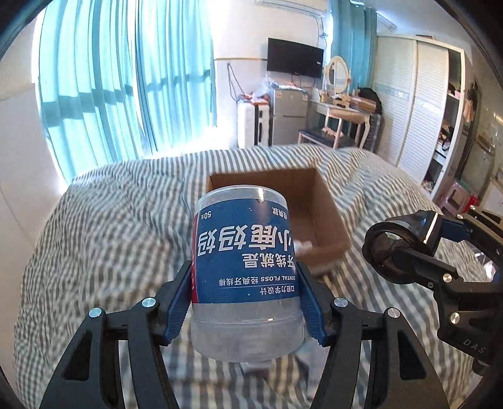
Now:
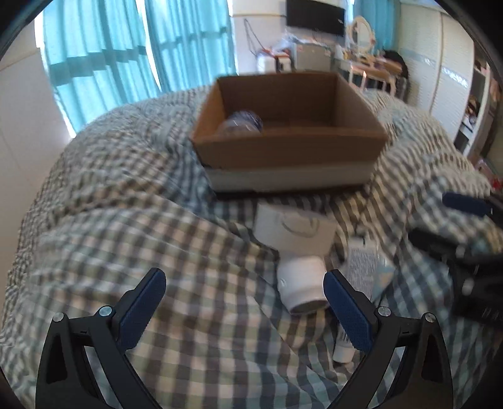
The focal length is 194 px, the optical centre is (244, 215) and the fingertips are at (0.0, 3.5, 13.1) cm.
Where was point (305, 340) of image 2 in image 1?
[286, 387]
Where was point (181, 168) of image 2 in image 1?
[182, 260]
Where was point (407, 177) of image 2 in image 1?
[366, 261]
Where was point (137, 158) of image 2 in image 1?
[146, 254]
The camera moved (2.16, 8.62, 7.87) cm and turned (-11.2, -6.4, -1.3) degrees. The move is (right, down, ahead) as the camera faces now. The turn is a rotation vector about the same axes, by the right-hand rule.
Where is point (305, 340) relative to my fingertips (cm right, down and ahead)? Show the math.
In image 1: (286, 387)
Lens distortion: too large to triangulate
Depth ~ 13.6 cm
Right of the camera ~ 5.3 cm
Down from the camera ~ 10.8 cm
From the fingertips = (right, down, depth) - fingertips = (5.3, 10.8, 13.6) - (0.0, 3.5, 13.1) = (5.3, 7.3, 0.5) cm
Between the fingers? no
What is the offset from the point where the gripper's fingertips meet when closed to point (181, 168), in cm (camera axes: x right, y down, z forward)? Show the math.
In image 1: (182, 260)
Lens distortion: too large to triangulate
Depth ~ 29.1 cm
Right of the camera ~ -10.1 cm
Down from the camera ~ -7.5 cm
From the fingertips = (right, down, depth) - fingertips = (-10.1, -7.5, 29.1) - (0.0, 3.5, 13.1) = (-10.1, -11.0, 16.0) cm
Between the fingers? no
